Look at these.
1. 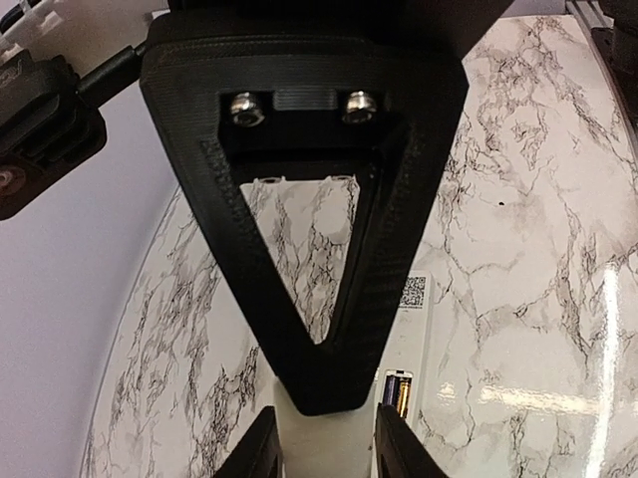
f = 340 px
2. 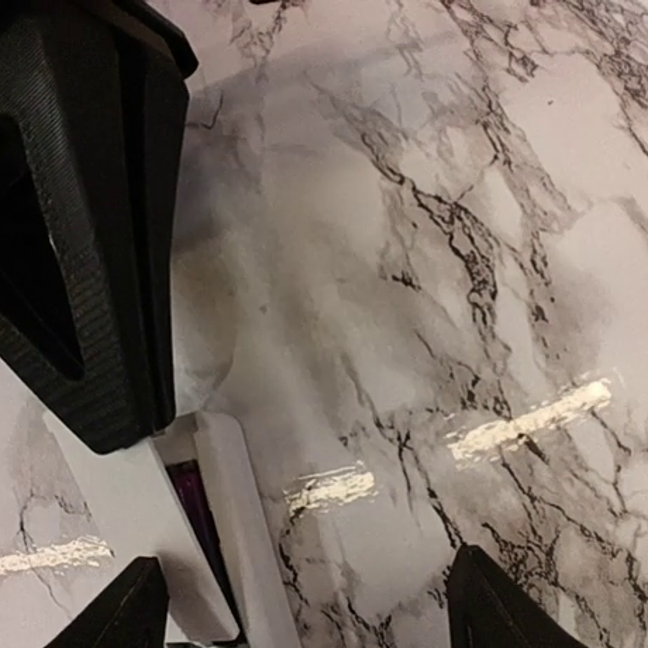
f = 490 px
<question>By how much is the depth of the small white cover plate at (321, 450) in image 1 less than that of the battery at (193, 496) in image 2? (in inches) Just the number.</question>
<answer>1.1</answer>
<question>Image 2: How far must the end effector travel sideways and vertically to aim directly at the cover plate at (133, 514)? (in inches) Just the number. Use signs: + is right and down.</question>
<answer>[-1.4, -0.5]</answer>
